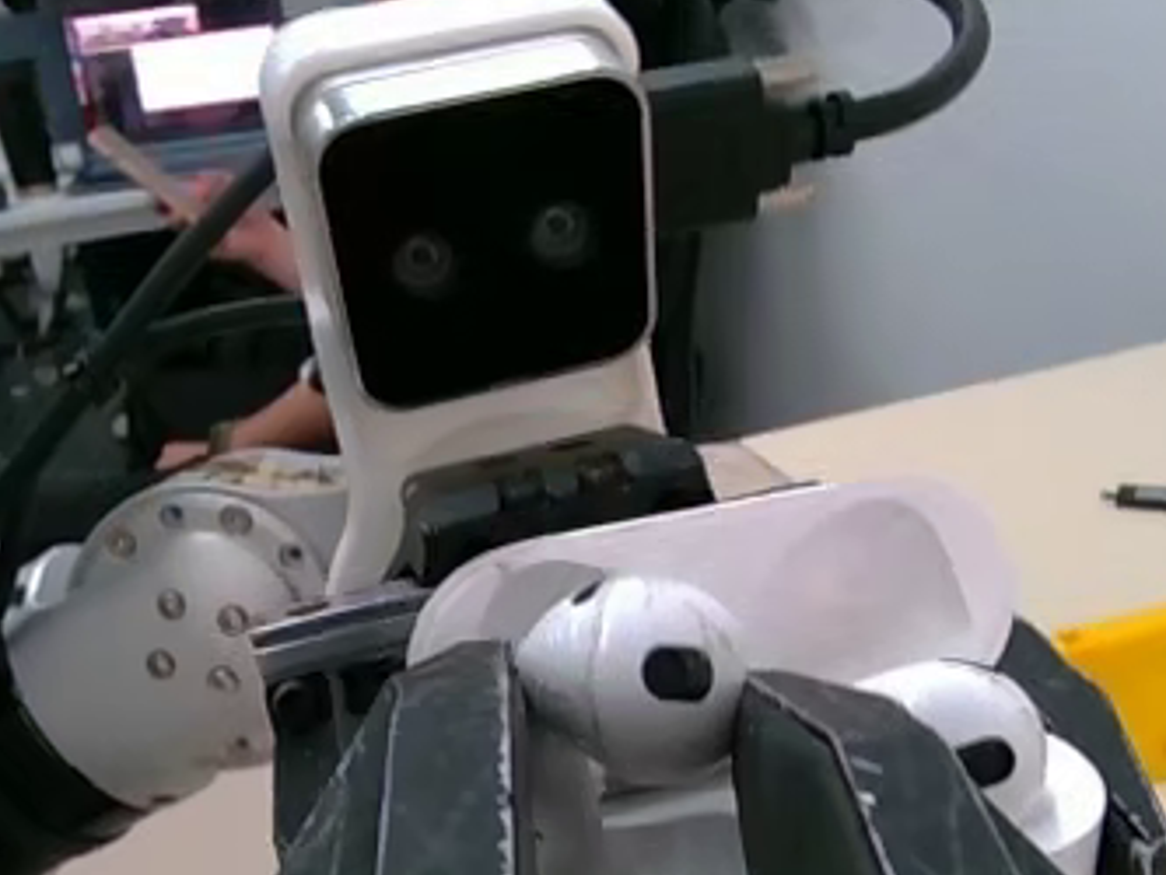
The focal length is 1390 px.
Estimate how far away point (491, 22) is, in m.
0.171
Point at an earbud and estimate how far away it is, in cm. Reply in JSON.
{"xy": [632, 673], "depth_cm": 9.9}
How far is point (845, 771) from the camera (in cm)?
7.6
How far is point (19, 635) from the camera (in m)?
0.266
